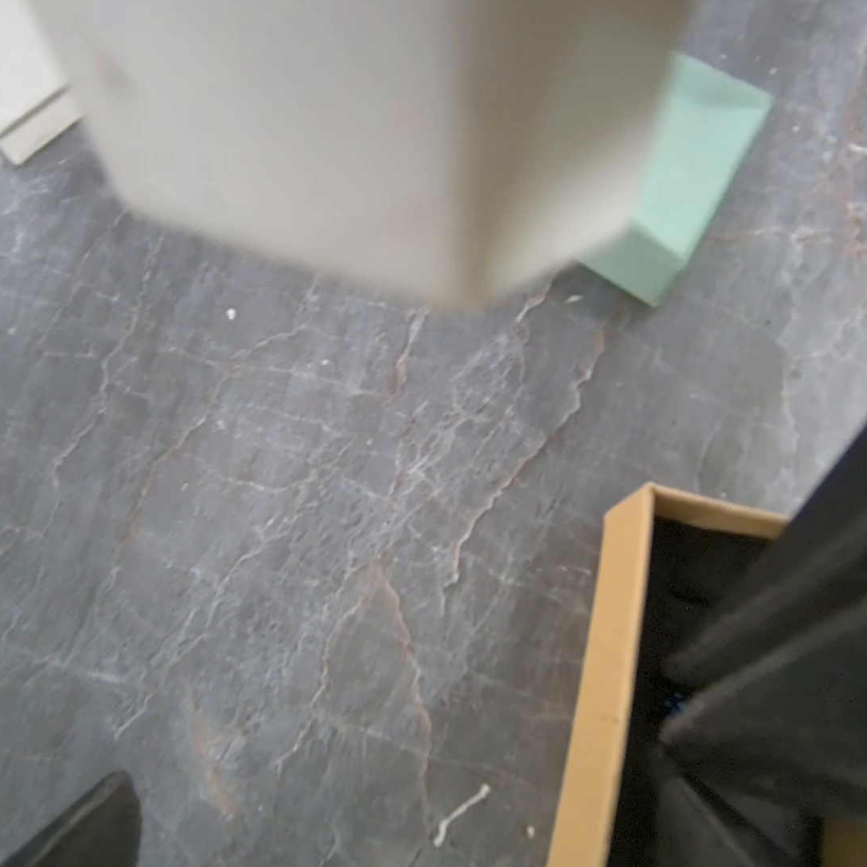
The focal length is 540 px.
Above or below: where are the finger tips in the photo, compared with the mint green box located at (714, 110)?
below
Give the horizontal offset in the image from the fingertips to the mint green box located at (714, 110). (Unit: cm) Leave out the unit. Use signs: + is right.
7.5
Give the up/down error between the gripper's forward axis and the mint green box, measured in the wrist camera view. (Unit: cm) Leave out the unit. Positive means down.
-10.4
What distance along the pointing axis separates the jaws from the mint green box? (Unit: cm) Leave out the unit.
9.0
